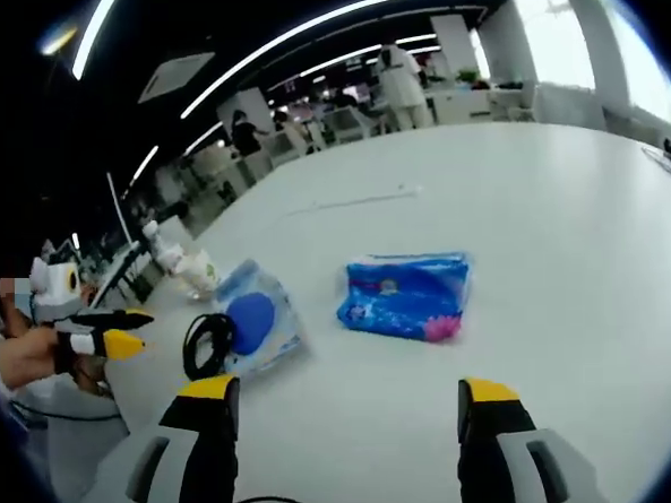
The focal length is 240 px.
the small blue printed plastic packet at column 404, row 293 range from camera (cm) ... 23.4
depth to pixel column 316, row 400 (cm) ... 18.6
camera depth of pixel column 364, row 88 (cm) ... 262.4
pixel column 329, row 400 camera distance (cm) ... 18.2
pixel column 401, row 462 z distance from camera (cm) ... 11.7
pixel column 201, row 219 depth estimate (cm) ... 393.6
